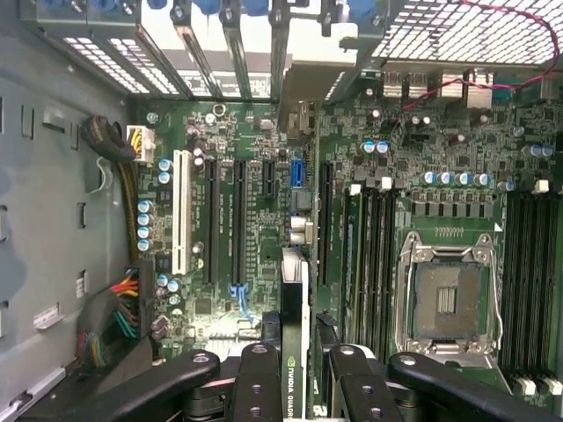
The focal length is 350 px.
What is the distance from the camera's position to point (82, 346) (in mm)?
185

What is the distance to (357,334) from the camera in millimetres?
257

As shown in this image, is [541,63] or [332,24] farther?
[541,63]

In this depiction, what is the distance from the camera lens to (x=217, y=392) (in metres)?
0.093

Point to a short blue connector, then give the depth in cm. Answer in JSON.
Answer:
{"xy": [296, 172], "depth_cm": 24.9}

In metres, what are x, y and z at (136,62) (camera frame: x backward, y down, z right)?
(-0.182, -0.081, -0.076)

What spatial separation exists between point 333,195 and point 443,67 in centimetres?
11.0

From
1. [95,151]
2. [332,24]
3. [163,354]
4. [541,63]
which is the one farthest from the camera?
[163,354]

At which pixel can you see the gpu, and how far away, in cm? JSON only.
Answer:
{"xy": [294, 324], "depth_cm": 13.2}

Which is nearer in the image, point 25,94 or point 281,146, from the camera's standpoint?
point 25,94

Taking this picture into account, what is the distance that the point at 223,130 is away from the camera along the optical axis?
0.822 feet

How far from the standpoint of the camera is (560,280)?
26.3 centimetres

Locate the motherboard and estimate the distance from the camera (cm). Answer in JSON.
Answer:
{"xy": [265, 132], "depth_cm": 25.2}

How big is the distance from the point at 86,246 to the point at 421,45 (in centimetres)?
22.5

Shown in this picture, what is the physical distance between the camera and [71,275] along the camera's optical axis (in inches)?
7.24

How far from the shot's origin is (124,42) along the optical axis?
157mm

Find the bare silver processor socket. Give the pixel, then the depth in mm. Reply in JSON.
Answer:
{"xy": [448, 298], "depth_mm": 260}

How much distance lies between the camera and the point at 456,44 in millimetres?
192

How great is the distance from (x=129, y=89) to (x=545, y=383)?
361 mm

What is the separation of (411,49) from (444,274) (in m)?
0.160

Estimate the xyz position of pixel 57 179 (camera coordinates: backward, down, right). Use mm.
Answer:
(-170, -17, -110)
